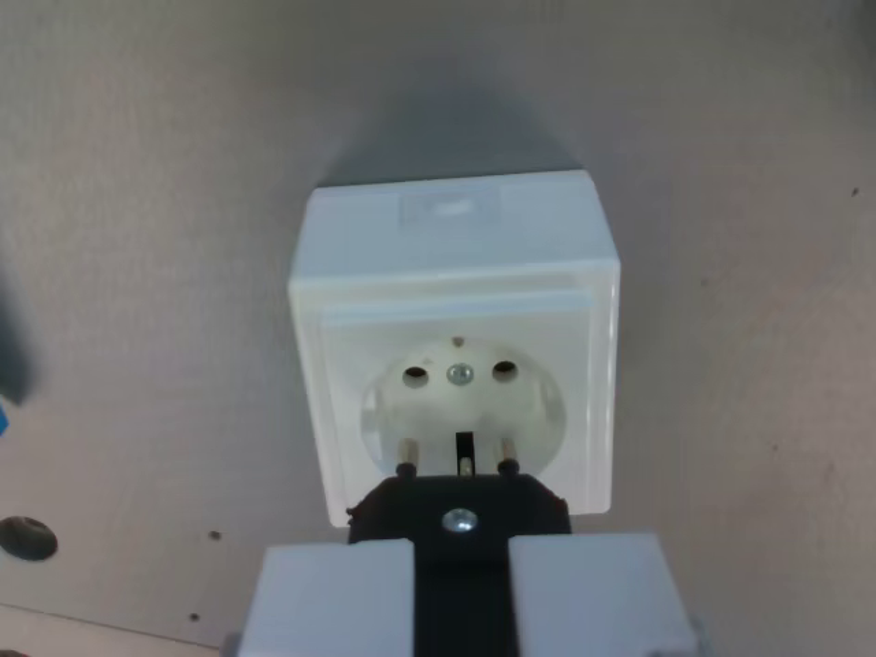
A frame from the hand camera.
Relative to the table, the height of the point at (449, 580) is 10.4 cm.
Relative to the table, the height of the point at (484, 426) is 3.4 cm.
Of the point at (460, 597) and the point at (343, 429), the point at (343, 429) is lower.
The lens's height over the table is 18.2 cm.
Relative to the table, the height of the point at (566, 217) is 2.6 cm.
